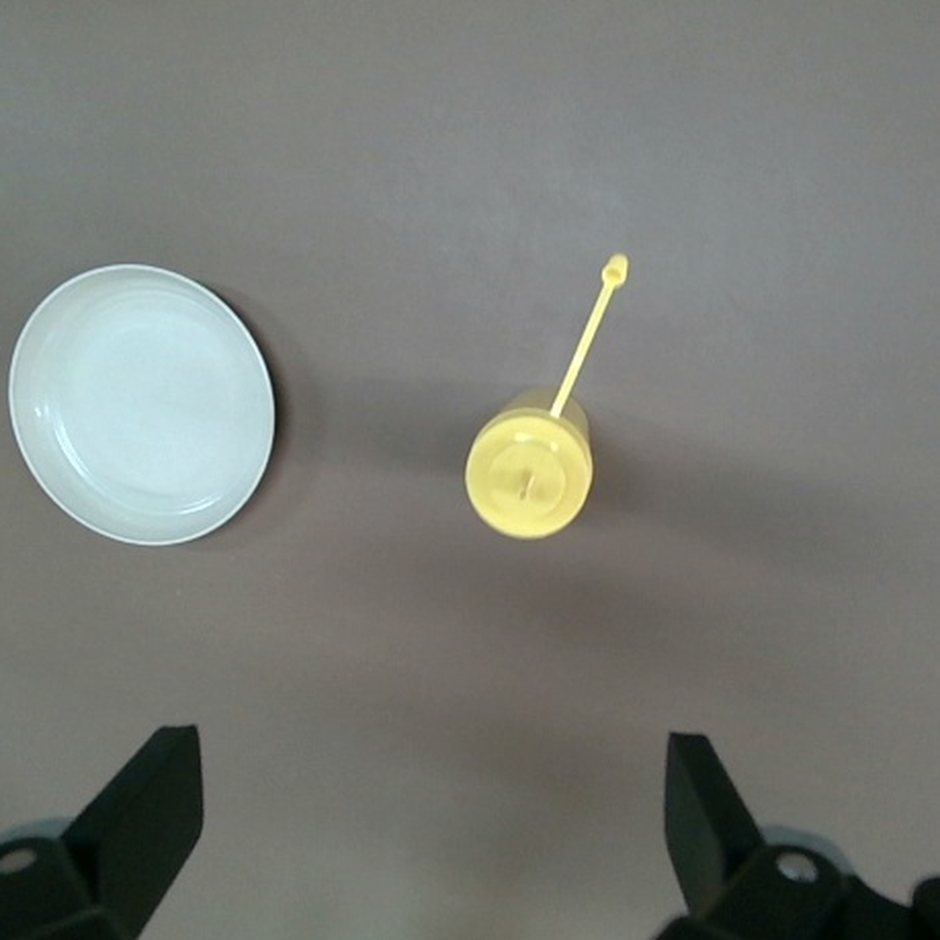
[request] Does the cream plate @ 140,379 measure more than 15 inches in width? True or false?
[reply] False
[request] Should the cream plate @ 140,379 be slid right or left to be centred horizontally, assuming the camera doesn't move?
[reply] Right
